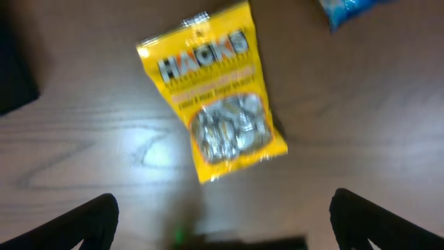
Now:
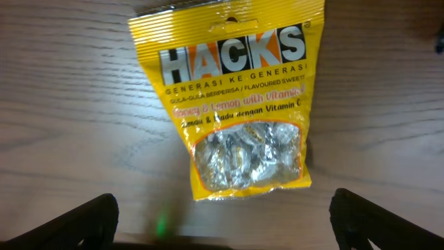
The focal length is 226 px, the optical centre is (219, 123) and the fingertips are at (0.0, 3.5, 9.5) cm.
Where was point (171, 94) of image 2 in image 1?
[169, 87]
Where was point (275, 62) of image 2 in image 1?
[231, 54]
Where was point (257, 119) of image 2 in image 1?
[229, 94]
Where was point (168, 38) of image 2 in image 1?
[161, 52]
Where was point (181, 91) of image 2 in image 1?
[175, 83]
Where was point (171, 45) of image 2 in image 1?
[163, 56]
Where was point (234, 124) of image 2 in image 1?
[215, 100]
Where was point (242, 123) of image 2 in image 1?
[219, 99]
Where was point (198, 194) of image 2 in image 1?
[202, 175]
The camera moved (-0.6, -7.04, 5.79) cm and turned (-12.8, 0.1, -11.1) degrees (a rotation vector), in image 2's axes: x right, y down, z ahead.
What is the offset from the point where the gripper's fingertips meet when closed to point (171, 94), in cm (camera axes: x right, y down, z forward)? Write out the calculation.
Match in image 1: (169, 87)
Lens distortion: small
Corrected for the turn = (169, 87) rotated by (12.8, -0.1, 11.1) degrees = (179, 23)
Disparity in y = 23 - 94 = -71 px
Pixels from centre = 23 - 123 = -100 px
Depth = (focal length * move down - pixels from centre * move ahead) / disparity = (226 * (-7.04) - (-100) * 5.79) / (-71) = (-1591.04 - (-579)) / (-71) = -1012.04 / (-71) = 14.3 cm
Right of the camera = (x - centre x) * depth / focal length = (171 - 219) * 14.3 / 226 = -3.0 cm
Down from the camera = (y - centre y) * depth / focal length = (94 - 123) * 14.3 / 226 = -1.8 cm
From the fingertips = (right, down, depth) - fingertips = (-3.0, -1.8, 14.3) - (0.0, 3.5, 9.5) = (-3.0, -5.3, 4.8) cm
Would closing now pinch that exact spot? no
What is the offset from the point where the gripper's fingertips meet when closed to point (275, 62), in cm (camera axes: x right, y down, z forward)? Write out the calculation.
Match in image 1: (231, 54)
Lens distortion: small
Corrected for the turn = (231, 54) rotated by (12.8, -0.1, 11.1) degrees = (251, -2)
Disparity in y = -2 - 62 = -64 px
Pixels from centre = -2 - 123 = -125 px
Depth = (focal length * move down - pixels from centre * move ahead) / disparity = (226 * (-7.04) - (-125) * 5.79) / (-64) = (-1591.04 - (-723.75)) / (-64) = -867.29 / (-64) = 13.6 cm
Right of the camera = (x - centre x) * depth / focal length = (275 - 219) * 13.6 / 226 = 3.4 cm
Down from the camera = (y - centre y) * depth / focal length = (62 - 123) * 13.6 / 226 = -3.7 cm
From the fingertips = (right, down, depth) - fingertips = (3.4, -3.7, 13.6) - (0.0, 3.5, 9.5) = (3.4, -7.2, 4.1) cm
Would closing now pinch that exact spot? no
